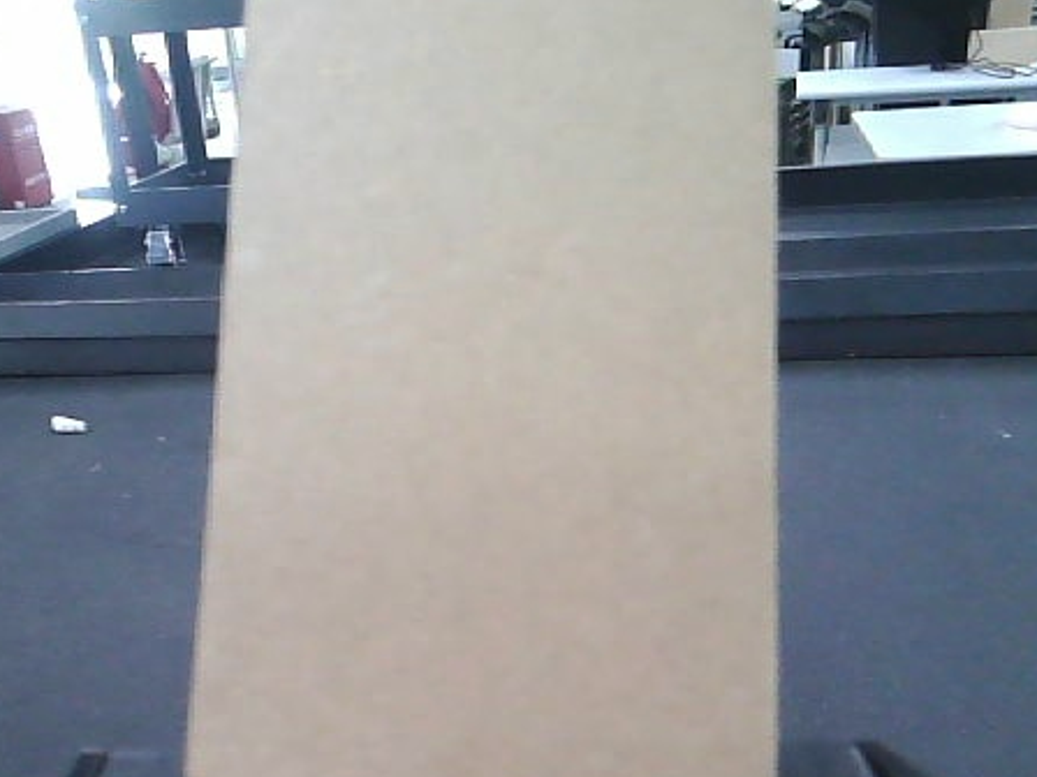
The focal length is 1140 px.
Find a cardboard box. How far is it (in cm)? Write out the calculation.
Location: (489, 456)
Edge pixels: (204, 548), (776, 548)
Size in pixels = 776 - 204 = 572 px
Real size ~ 4.6 cm
Depth = focal length * real size / size in pixels = 1140 * 4.6 / 572 = 9.2 cm
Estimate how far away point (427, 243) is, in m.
0.094
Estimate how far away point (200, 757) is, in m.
0.090
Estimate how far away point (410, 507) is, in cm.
9.1
